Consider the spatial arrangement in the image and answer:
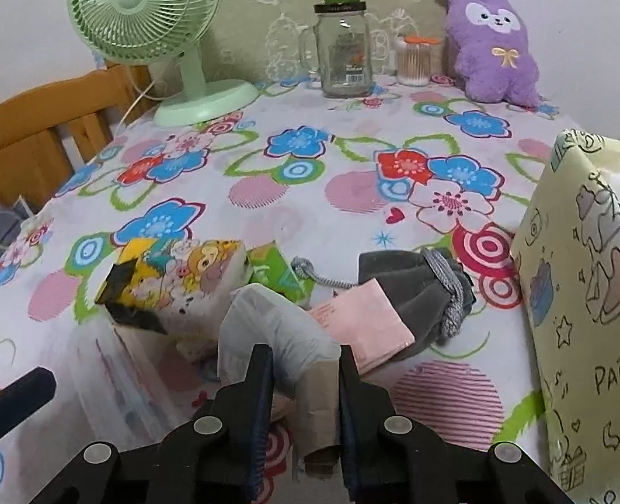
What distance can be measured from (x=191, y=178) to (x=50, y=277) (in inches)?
6.73

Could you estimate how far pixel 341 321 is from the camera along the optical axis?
0.529 ft

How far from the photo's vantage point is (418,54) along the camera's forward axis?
476mm

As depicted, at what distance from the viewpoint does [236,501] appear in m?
0.06

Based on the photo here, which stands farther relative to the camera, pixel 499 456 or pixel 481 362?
pixel 481 362

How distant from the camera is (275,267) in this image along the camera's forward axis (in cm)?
19.8

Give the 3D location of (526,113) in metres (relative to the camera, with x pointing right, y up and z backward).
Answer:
(0.305, 0.197, -0.414)

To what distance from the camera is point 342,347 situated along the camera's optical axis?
111 millimetres

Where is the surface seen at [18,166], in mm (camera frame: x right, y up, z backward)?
(-781, 242, -713)

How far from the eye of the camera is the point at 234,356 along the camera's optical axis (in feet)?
0.45

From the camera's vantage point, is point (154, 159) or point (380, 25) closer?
point (154, 159)

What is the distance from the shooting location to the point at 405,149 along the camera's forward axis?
343 millimetres

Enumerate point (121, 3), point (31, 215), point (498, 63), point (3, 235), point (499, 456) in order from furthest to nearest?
point (31, 215) > point (3, 235) > point (498, 63) > point (121, 3) > point (499, 456)

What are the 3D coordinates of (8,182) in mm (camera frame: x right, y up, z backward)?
(-861, 211, -750)

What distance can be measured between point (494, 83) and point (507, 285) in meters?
0.37

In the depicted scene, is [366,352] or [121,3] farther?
[121,3]

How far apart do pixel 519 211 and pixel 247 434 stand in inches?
10.43

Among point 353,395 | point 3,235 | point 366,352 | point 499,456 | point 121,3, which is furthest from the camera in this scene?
point 3,235

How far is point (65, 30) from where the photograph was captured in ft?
1.70

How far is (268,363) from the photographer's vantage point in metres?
0.10

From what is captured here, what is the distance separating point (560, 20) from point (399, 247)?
624 mm

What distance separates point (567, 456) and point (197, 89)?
1.963 ft

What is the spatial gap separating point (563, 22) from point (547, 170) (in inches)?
23.61
